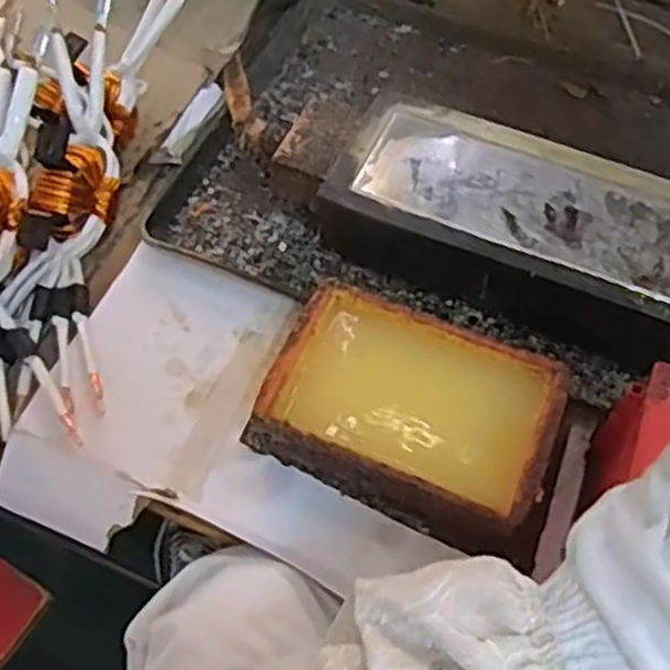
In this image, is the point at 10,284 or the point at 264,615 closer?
the point at 264,615

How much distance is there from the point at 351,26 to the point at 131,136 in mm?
265

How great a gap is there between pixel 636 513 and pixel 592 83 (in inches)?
23.33

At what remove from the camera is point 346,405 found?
1.905 ft

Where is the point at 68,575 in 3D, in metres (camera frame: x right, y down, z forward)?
(-0.401, 0.361, 1.281)

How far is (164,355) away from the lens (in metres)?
0.674

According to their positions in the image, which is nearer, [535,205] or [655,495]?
[655,495]

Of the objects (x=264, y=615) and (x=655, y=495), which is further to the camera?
(x=264, y=615)

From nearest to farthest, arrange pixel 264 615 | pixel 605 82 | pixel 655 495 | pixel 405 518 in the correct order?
pixel 655 495, pixel 264 615, pixel 405 518, pixel 605 82

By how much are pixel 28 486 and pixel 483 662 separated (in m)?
0.404

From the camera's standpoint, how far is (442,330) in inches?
24.30

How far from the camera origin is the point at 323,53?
0.858 m

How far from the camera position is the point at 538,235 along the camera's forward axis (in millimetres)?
638

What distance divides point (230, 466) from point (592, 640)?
1.075 feet

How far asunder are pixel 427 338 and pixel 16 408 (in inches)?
12.73

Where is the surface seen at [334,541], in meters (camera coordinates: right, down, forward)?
(0.000, 0.150, 0.609)

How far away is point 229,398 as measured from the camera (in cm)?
65.5

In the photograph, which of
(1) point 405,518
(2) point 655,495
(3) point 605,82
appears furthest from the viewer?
(3) point 605,82

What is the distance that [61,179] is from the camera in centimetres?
68.2

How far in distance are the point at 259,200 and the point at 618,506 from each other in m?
0.472

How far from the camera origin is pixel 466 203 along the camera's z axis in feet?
2.149

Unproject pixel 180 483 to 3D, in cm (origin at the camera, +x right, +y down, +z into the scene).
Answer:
(-11.3, 10.8, 61.6)

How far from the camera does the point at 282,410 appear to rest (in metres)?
0.576
